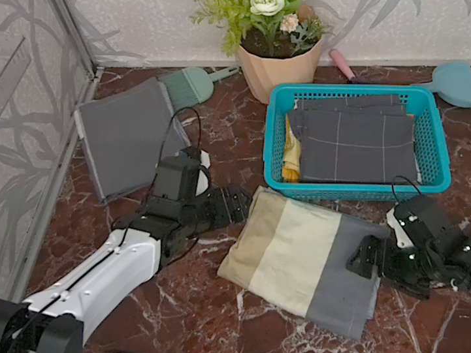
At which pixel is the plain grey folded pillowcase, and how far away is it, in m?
(137, 121), 1.103 m
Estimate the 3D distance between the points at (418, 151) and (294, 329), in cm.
44.0
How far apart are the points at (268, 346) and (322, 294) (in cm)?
12.6
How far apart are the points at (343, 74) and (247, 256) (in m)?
0.524
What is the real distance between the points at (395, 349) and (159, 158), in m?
0.509
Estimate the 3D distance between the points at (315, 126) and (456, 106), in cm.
36.0
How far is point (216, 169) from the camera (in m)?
1.042
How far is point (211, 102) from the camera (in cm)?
116.6
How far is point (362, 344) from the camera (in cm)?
81.4
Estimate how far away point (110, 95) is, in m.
1.178
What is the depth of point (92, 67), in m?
1.247
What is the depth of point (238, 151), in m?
1.072
